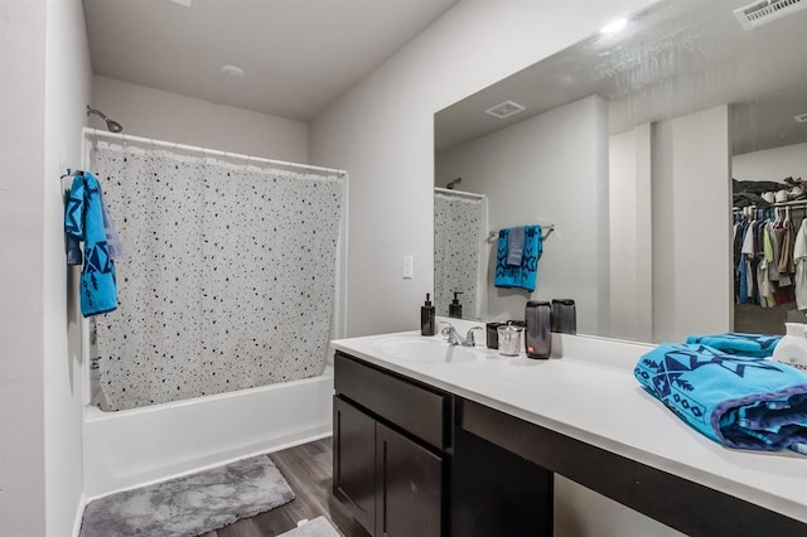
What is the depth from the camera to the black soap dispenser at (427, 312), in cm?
200.2
